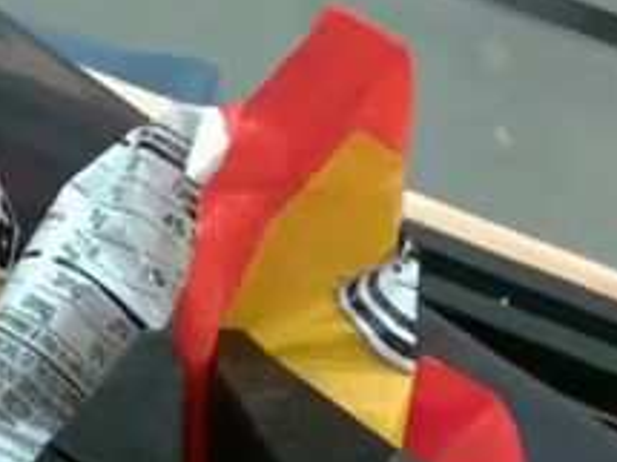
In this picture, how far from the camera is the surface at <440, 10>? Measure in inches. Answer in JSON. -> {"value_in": 56.4}
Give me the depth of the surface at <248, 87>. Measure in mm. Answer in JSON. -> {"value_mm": 1286}
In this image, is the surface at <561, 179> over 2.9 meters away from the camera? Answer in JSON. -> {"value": false}
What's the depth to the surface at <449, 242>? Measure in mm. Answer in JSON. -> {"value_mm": 235}
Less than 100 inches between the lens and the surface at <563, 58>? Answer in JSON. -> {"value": true}
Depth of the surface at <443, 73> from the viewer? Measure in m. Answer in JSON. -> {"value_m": 1.379}
